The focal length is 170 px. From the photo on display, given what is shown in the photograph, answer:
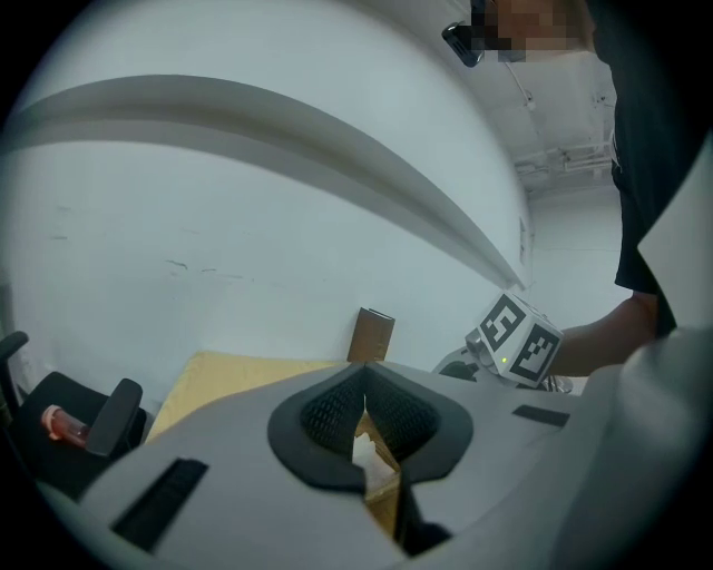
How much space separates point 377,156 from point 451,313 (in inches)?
39.05

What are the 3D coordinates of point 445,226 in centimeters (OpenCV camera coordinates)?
(50.5, -33.2, 90.0)

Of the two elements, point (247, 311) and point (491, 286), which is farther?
point (491, 286)

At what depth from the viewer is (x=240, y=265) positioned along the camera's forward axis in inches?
16.91

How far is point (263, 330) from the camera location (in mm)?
478

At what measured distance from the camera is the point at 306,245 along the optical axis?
0.53 meters

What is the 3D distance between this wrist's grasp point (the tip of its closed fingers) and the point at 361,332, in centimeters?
51.4

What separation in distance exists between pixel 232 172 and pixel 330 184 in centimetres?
32.3

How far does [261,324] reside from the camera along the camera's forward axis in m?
0.47

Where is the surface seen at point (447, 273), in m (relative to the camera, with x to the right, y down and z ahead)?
(0.530, -0.058, 0.944)

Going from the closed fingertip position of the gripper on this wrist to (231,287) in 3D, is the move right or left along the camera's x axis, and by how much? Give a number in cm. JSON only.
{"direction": "left", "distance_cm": 37.9}

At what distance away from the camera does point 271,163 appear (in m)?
0.43

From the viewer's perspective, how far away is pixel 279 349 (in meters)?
0.51

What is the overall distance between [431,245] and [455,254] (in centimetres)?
26.2

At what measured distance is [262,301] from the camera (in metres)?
0.47

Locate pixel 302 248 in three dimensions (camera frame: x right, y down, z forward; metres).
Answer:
(-0.182, -0.110, 0.519)

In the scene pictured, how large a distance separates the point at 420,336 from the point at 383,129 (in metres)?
0.95

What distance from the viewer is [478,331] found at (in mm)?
187

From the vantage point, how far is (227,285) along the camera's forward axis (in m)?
0.42

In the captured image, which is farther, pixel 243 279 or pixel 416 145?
pixel 416 145

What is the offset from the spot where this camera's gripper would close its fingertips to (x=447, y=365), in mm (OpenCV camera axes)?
(126, 73, 114)

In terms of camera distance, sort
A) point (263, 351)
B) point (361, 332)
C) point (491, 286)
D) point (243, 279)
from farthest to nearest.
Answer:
point (491, 286) > point (361, 332) > point (263, 351) > point (243, 279)

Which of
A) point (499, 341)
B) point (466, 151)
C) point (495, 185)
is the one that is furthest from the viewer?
point (495, 185)

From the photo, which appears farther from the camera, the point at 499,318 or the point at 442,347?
the point at 442,347

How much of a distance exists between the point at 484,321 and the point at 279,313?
1.712 feet

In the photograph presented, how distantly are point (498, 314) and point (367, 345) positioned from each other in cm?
46.3

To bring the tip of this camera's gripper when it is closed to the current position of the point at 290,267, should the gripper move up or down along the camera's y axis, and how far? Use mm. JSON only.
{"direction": "up", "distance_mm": 101}
